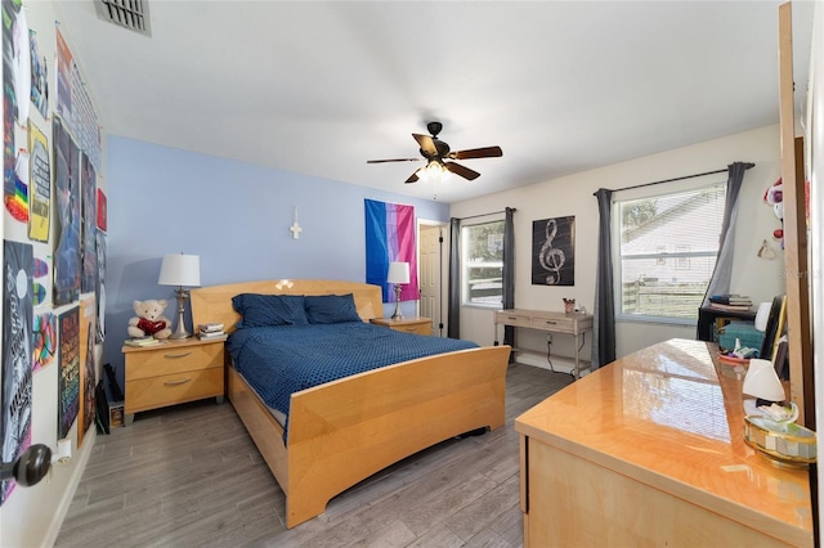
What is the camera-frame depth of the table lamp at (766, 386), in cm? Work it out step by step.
Opposite edges: (757, 358), (757, 406)
Physical size parallel to the image plane ≈ 13.5 cm
Size in pixels = 406 - 358 = 48 px
Focal length ≈ 340 px
Depth = focal length · physical size / size in pixels = 340 · 13.5 / 48 = 95.6 cm
